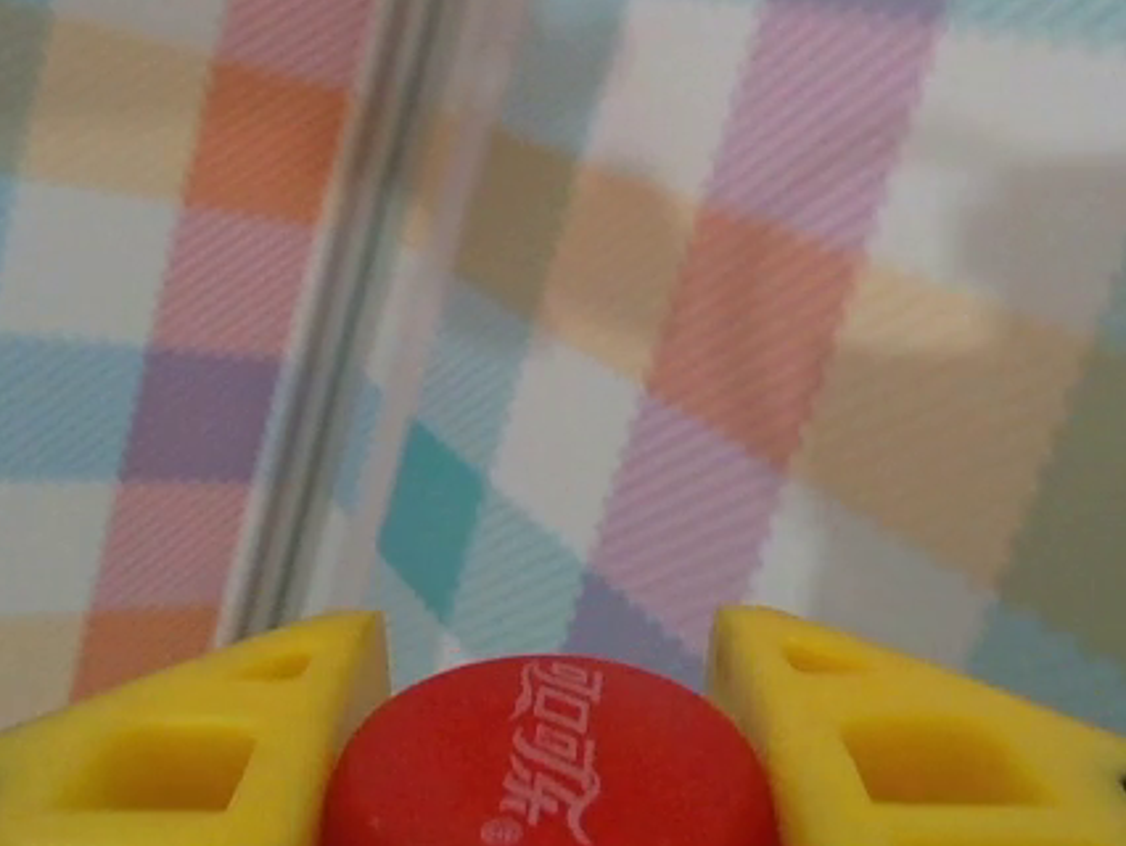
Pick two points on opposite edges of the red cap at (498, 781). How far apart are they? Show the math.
Actual size ≈ 2.8 cm
Opposite edges: (329, 781), (765, 781)
Apparent size = 765 - 329 = 436 px
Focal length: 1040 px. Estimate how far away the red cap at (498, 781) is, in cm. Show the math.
Distance = focal length × actual size / apparent size = 1040 × 2.8 / 436 = 6.7 cm
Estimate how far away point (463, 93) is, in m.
0.61
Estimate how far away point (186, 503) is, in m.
0.65
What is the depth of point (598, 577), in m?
0.47
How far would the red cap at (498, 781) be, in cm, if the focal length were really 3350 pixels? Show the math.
Distance = focal length × actual size / apparent size = 3350 × 2.8 / 436 = 21.5 cm
